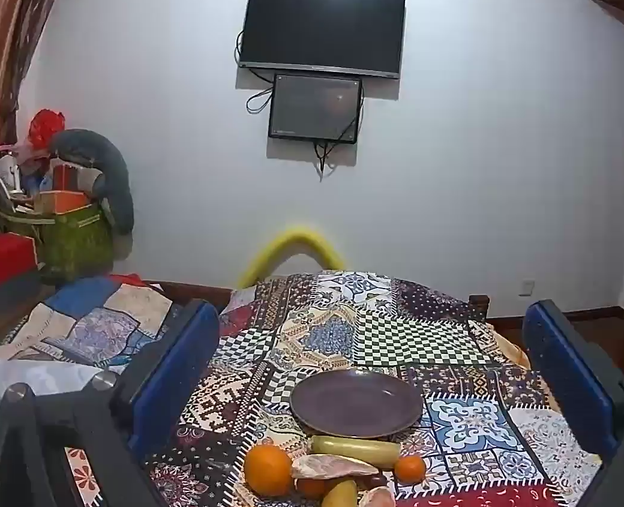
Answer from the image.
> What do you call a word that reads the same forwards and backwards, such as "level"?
It is called a palindrome.
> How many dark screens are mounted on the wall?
There are two dark screens on the wall.
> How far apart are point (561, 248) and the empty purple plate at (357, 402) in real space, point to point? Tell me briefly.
Roughly 1.81 m.
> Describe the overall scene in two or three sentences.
A bed or similar surface covered with a patchwork-patterned cloth holds a dark plate and a group of fruit-like items. Dark screens hang on the pale wall behind it, and a basket full of assorted things stands to the left. Black and blue gripper parts reach in from both sides.
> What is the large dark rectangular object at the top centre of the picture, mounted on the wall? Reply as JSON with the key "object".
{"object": "television"}
